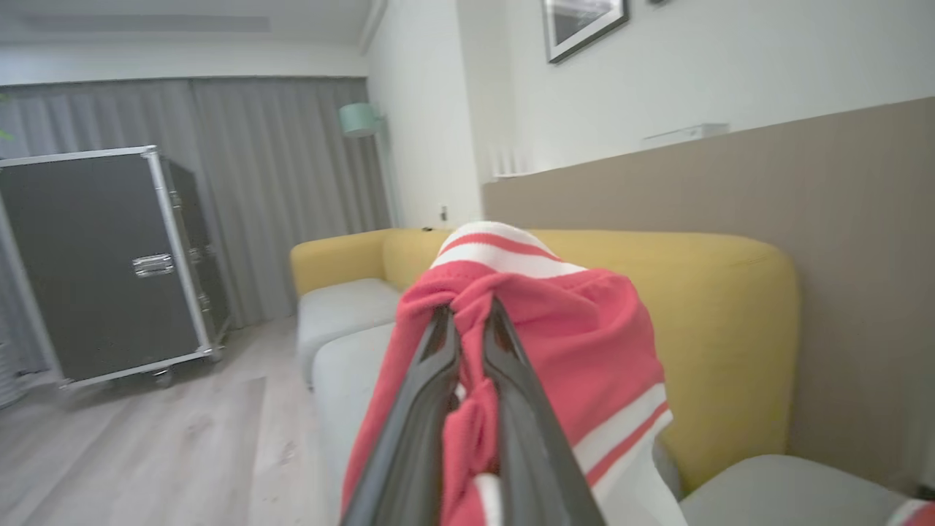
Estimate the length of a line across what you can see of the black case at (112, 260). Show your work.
Real size ~ 118.8 cm
Edges: (101, 151), (124, 376)
Size in the image = sqrt((124 - 101)**2 + (376 - 151)**2) = 226 px
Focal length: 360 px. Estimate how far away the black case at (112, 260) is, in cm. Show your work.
Depth = focal length * real size / size in the image = 360 * 118.8 / 226 = 189.2 cm
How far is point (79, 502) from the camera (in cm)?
111.8
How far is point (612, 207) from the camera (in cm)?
113.2
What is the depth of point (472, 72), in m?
1.745
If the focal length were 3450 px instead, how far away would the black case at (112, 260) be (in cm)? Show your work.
Depth = focal length * real size / size in the image = 3450 * 118.8 / 226 = 1813.5 cm
